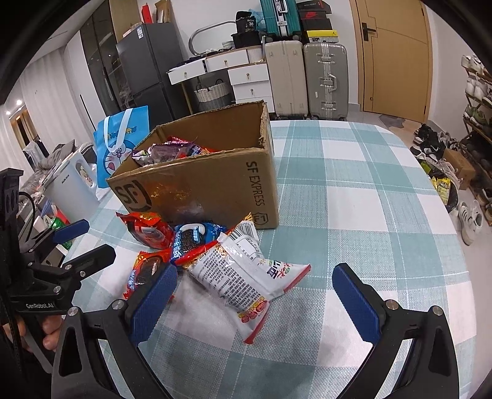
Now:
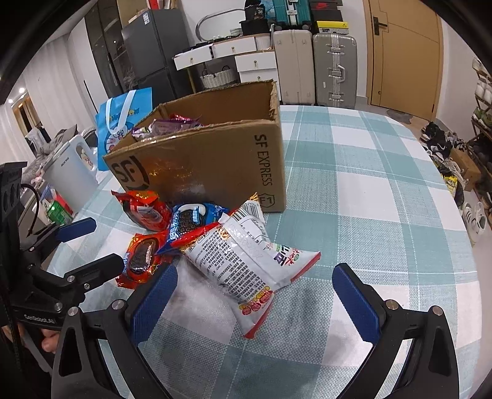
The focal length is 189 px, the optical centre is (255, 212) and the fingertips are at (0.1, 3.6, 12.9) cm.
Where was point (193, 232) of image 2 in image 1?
[194, 250]
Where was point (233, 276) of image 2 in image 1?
[232, 288]
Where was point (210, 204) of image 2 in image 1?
[209, 223]
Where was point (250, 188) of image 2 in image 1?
[244, 209]
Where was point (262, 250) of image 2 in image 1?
[256, 265]
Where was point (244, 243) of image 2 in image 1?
[240, 260]
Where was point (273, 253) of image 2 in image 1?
[266, 268]
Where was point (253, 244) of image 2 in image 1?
[248, 260]
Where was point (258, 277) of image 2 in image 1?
[253, 289]
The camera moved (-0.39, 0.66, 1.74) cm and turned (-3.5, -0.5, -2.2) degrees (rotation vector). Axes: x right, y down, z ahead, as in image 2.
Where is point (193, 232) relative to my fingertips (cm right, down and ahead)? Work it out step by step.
Match in image 1: (194, 250)
Lens distortion: small
Corrected for the turn = (194, 250) rotated by (3.5, 0.5, 2.2) degrees = (195, 236)
Shift in y = 236 − 232 = 4 px, too small to triangulate
Depth by eye ≈ 15.6 cm
Right of the camera ≈ -5.3 cm
Down from the camera ≈ 1.7 cm
From the fingertips = (right, down, depth) − fingertips = (-5.3, 1.7, 15.6) − (0.1, 3.6, 12.9) = (-5.4, -1.9, 2.7) cm
Would the fingertips close on that exact spot? no
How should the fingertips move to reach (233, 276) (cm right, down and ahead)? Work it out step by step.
Match in image 1: (232, 288)
Lens distortion: small
Corrected for the turn = (232, 288) rotated by (3.5, 0.5, 2.2) degrees = (232, 274)
Shift in y = 274 − 276 = -2 px, too small to triangulate
Depth by eye ≈ 12.1 cm
Right of the camera = (x − centre x) × depth / focal length = (233 − 255) × 12.1 / 189 = -1.4 cm
Down from the camera = (y − centre y) × depth / focal length = (276 − 212) × 12.1 / 189 = 4.1 cm
From the fingertips = (right, down, depth) − fingertips = (-1.4, 4.1, 12.1) − (0.1, 3.6, 12.9) = (-1.5, 0.5, -0.8) cm
Would the fingertips close on that exact spot? yes
